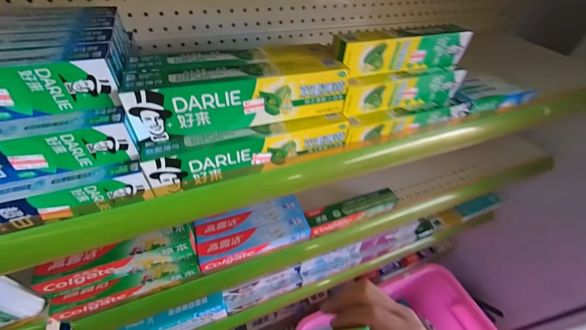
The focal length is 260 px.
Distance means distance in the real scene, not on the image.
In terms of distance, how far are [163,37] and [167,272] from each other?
41.8cm

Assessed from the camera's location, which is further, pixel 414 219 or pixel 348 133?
pixel 414 219

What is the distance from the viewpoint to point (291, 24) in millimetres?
558

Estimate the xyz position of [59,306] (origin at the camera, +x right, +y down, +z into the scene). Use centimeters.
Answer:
(-34.4, 20.8, 38.0)

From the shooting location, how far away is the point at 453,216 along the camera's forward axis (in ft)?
2.693

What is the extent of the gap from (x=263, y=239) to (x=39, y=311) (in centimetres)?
33.5

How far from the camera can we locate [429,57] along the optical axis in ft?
1.168

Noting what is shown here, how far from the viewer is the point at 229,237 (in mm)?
465

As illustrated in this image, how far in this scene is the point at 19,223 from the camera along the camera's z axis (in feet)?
0.789

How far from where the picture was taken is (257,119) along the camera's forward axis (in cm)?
29.4

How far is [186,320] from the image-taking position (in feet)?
1.898

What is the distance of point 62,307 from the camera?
1.247ft

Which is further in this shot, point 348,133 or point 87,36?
point 348,133

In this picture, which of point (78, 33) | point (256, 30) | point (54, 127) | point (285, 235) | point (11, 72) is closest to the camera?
point (11, 72)

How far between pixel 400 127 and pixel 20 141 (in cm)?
40.7

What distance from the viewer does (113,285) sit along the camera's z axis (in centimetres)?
40.3

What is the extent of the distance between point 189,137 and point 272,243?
271 millimetres

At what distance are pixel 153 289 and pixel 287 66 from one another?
410 mm

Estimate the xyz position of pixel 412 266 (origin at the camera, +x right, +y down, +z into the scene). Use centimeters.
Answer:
(50.4, 42.9, 109.1)

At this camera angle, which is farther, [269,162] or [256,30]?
[256,30]

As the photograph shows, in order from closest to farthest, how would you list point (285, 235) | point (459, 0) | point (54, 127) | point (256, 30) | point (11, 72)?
point (11, 72)
point (54, 127)
point (285, 235)
point (256, 30)
point (459, 0)

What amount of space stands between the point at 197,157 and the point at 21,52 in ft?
0.531

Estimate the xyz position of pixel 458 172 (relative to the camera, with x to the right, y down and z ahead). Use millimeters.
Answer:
(446, 20, 693)
